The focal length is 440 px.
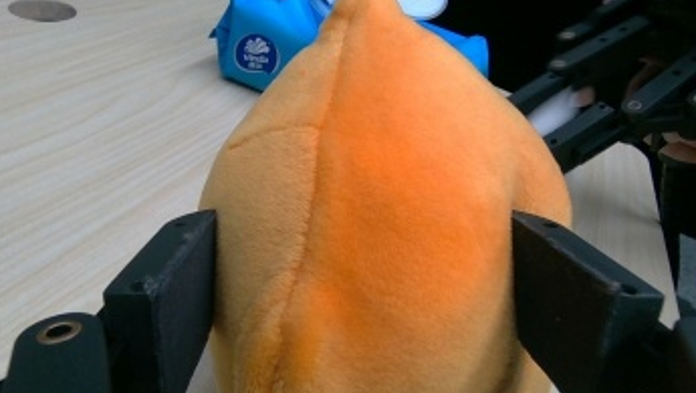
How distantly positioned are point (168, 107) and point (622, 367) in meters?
0.292

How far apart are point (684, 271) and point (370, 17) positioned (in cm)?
182.2

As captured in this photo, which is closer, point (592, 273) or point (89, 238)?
point (592, 273)

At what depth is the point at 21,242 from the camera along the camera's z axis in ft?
0.608

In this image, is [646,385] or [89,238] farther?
[89,238]

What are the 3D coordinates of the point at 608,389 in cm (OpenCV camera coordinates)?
(4.2, 3.1, 7.2)

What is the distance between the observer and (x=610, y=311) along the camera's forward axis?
0.224 feet

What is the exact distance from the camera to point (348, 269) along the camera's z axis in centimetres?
8.0

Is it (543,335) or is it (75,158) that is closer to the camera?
(543,335)

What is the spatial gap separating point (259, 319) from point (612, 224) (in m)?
0.328

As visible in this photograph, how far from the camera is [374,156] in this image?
0.085 metres

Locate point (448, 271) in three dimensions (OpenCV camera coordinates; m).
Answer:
(0.018, 0.014, 0.081)

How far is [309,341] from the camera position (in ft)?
0.249

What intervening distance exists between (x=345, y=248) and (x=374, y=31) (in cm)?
4.9

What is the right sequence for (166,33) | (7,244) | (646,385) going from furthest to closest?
(166,33) > (7,244) > (646,385)

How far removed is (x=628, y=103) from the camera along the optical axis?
0.200 m

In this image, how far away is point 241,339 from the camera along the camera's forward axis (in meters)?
0.081

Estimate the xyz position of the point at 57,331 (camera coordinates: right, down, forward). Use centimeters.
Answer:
(-4.3, 2.0, 6.2)

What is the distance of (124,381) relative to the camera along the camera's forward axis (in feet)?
0.212

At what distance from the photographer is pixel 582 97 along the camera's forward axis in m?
0.246

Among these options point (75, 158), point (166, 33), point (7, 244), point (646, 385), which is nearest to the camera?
point (646, 385)

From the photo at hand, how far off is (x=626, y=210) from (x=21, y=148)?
41.6cm

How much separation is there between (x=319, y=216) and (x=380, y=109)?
25 mm
